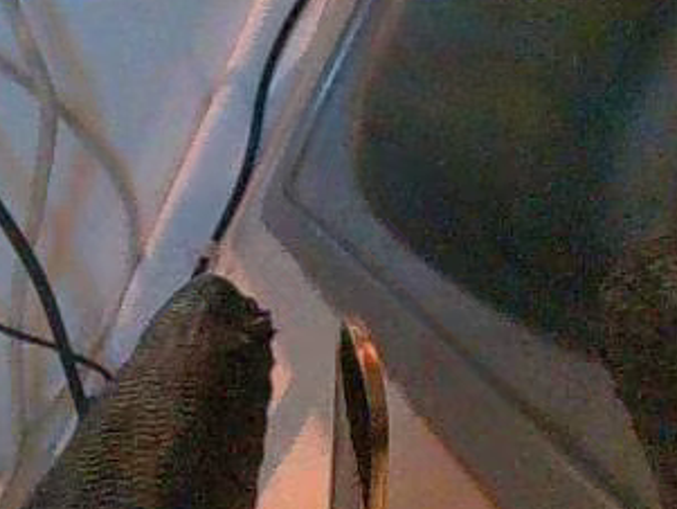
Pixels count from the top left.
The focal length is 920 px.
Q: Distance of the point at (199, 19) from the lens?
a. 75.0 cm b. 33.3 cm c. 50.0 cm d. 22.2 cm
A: c
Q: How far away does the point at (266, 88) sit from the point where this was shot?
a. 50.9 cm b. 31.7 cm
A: a
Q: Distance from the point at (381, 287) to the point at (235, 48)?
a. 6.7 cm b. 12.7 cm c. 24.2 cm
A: c
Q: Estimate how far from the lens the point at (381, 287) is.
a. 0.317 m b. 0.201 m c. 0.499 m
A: a
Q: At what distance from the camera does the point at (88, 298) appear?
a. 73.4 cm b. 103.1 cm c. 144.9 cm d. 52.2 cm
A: d
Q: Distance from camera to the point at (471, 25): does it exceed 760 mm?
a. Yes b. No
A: b
